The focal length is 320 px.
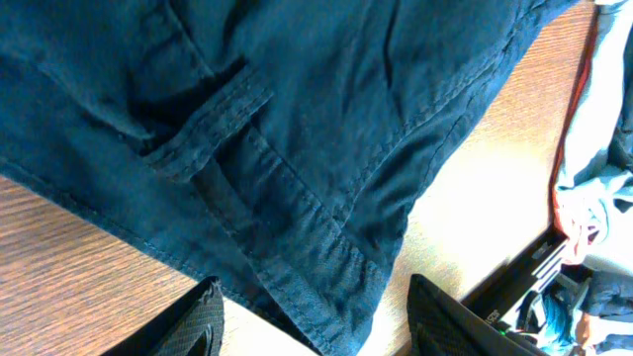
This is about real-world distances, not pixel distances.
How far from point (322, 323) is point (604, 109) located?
0.410m

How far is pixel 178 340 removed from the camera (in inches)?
2.62

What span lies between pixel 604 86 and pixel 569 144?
0.223 feet

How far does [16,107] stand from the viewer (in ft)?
0.228

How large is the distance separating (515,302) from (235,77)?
0.348m

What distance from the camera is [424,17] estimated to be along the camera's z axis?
0.433 ft

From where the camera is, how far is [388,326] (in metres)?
0.233

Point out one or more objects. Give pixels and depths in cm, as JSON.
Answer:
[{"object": "dark navy woven shorts", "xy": [296, 118], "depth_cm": 10.7}, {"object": "brown wooden table", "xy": [59, 267], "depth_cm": 9.7}]

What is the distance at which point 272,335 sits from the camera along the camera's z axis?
0.535 ft

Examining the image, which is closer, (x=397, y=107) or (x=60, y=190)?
(x=60, y=190)

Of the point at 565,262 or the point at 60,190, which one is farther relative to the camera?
the point at 565,262

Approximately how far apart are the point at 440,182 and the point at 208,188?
167 millimetres

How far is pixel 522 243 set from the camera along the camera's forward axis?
0.359 meters

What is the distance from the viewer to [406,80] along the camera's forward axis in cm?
13.6

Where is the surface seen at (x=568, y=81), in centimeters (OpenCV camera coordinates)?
(22.8, -8.9, 28.9)

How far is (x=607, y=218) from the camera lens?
1.390 ft

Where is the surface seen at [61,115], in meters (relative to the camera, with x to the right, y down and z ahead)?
(-0.062, -0.015, 0.077)

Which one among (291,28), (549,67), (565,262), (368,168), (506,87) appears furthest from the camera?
(565,262)
